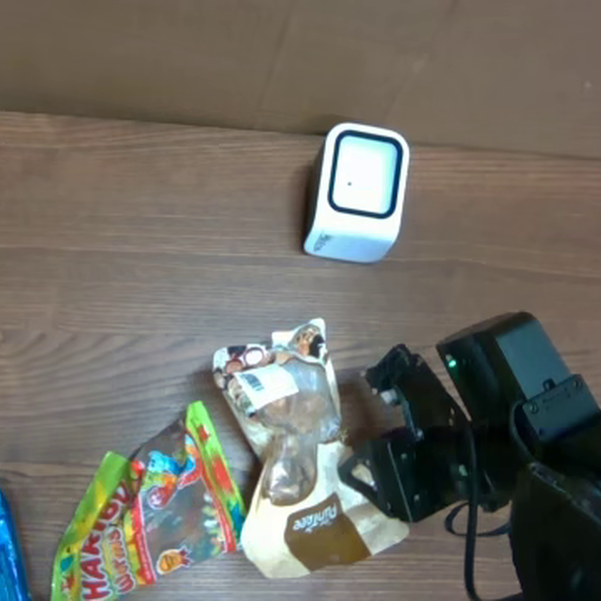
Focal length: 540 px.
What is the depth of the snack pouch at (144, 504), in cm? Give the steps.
Physical size ≈ 15.2 cm
Edge pixels: (62, 537), (228, 471)
Size in pixels = √((228 − 62)² + (537 − 471)²) = 179 px
Distance = focal length × physical size / size in pixels = 540 × 15.2 / 179 = 45.9 cm
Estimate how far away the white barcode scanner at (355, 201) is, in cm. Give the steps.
Physical size ≈ 13.8 cm
Edge pixels: (347, 259), (367, 125)
Size in pixels = √((367 − 347)² + (259 − 125)²) = 135 px
Distance = focal length × physical size / size in pixels = 540 × 13.8 / 135 = 55.2 cm
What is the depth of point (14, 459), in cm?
48.9
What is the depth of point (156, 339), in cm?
54.3
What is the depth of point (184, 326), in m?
0.552
